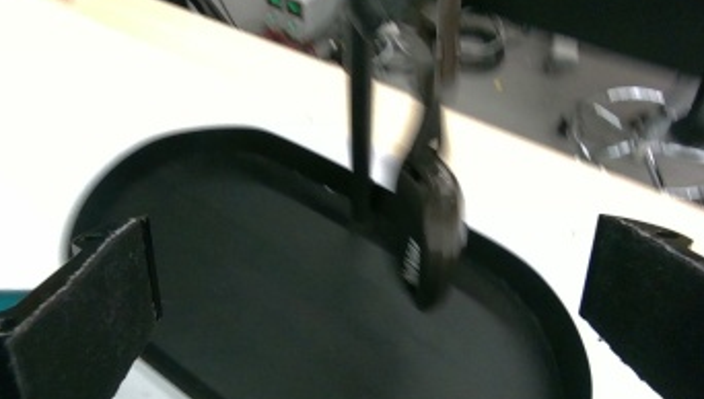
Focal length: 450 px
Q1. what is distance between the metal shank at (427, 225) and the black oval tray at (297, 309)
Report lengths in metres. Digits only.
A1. 0.108

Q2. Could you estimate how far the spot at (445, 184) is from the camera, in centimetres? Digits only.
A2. 17.6

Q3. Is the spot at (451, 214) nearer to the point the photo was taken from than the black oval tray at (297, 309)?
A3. yes

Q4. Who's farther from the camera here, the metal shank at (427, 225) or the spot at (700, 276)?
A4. metal shank at (427, 225)

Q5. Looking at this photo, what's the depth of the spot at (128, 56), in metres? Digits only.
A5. 0.387

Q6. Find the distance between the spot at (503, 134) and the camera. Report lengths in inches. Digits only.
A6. 13.9

